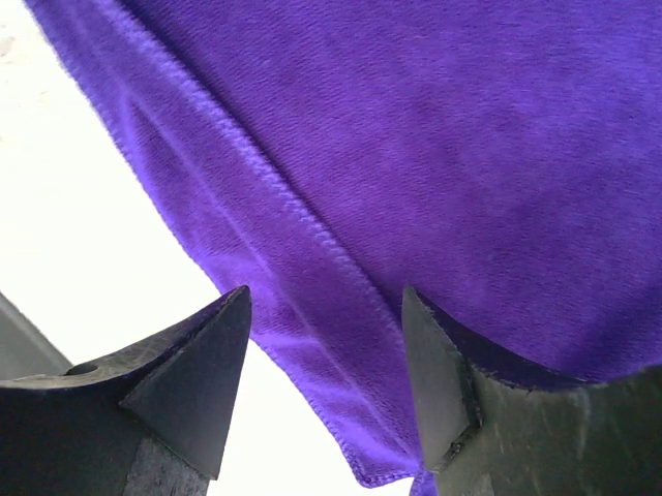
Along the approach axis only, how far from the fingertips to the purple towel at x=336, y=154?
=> 2.8 cm
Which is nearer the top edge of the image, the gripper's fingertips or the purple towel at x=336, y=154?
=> the purple towel at x=336, y=154
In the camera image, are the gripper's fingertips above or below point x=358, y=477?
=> above
